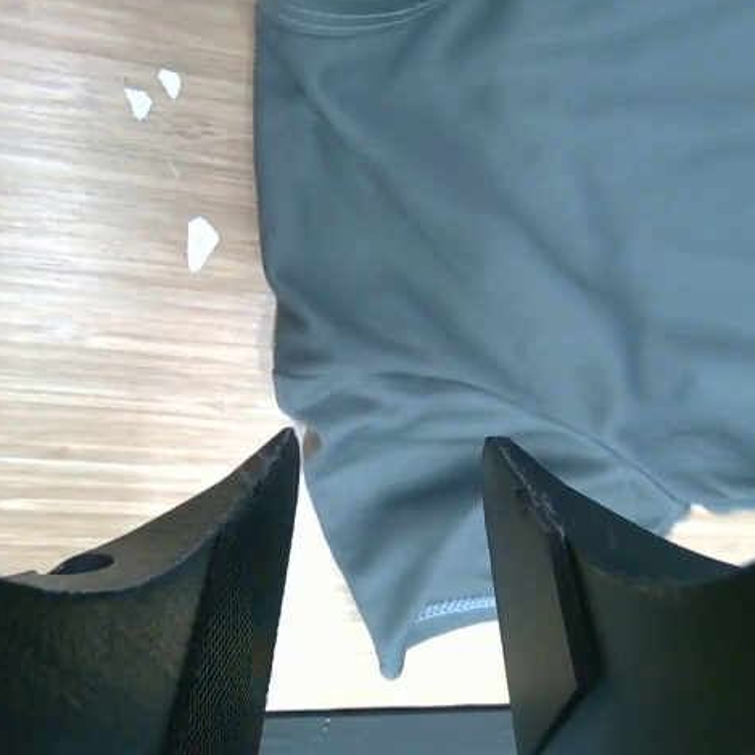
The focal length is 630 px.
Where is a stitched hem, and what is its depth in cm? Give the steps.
Pixel: (313, 7)
Edge pixels: (259, 8), (430, 8)
Size in pixels = 430 - 259 = 171 px
Real size ≈ 4.6 cm
Distance from the camera = focal length · real size / size in pixels = 630 · 4.6 / 171 = 16.9 cm
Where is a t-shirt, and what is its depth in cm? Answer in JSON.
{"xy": [594, 222], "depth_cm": 20.8}
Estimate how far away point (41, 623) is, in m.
0.045
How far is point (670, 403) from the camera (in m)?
0.248
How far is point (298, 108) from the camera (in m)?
0.179
